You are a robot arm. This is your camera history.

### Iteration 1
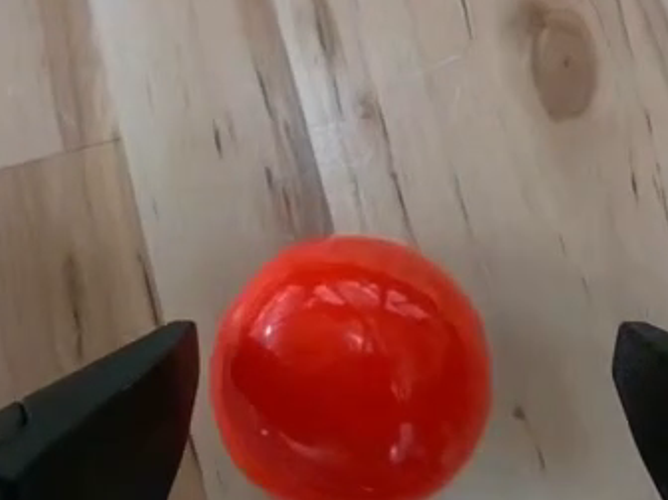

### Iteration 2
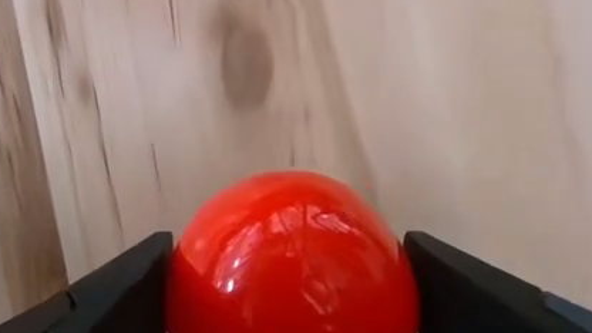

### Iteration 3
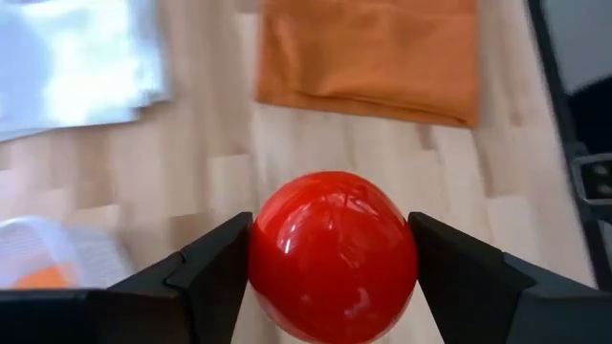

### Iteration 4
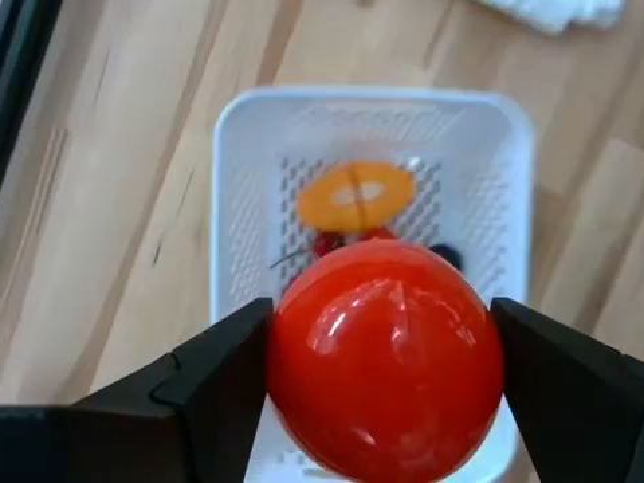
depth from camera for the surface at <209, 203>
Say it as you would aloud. Two hundred eighty-eight millimetres
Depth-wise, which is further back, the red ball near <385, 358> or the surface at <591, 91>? The surface at <591, 91>
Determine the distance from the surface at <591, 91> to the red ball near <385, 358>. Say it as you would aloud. Two hundred eighty-three millimetres
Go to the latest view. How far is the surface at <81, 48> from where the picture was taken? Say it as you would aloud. Two hundred eighty-two millimetres
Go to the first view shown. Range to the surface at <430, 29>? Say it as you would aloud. One hundred fifty-eight millimetres
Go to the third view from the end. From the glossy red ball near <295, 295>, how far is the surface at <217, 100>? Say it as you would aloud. Seventy-nine millimetres
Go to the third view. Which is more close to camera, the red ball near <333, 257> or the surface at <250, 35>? The red ball near <333, 257>
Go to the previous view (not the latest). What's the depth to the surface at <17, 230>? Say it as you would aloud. Two hundred one millimetres
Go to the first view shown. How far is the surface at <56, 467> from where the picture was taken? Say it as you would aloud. Sixty-six millimetres
